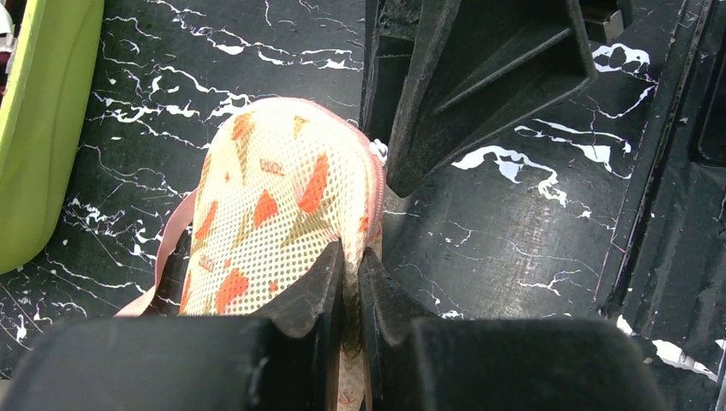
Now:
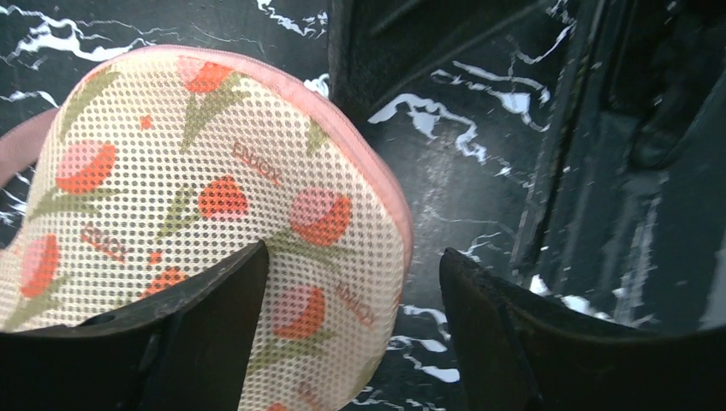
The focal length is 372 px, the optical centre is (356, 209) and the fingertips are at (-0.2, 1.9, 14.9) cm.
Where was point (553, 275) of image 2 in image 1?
[640, 317]
